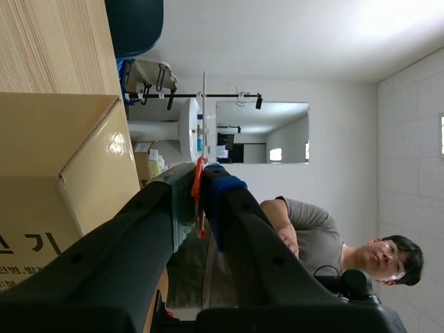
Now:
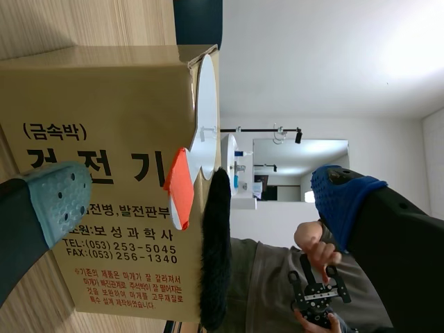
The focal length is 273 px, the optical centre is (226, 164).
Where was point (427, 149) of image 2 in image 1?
[380, 112]
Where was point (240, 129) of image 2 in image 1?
[200, 94]
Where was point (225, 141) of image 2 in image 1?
[186, 105]
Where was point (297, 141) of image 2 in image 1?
[258, 107]
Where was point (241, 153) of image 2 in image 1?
[203, 117]
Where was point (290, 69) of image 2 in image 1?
[251, 31]
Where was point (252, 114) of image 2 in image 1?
[214, 75]
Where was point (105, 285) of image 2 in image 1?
hidden
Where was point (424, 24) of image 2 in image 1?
out of view
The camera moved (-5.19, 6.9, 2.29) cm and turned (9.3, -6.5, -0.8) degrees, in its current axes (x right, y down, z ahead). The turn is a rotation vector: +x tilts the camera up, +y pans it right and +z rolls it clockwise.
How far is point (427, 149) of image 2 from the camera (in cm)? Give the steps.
Match in image 1: (380, 112)
Lens distortion: small
Without the rotation = (380, 112) rotated by (-9.3, 6.5, 0.8) degrees = (421, 157)
Parallax in y = 157 − 149 = 8 px, too small to triangulate
Depth by eye ≈ 235.5 cm
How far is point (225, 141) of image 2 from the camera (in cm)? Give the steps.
Match in image 1: (186, 105)
Lens distortion: small
Without the rotation = (186, 105) rotated by (-9.3, 6.5, 0.8) degrees = (218, 150)
Parallax in y = 150 − 141 = 9 px, too small to triangulate
Depth by eye ≈ 227.6 cm
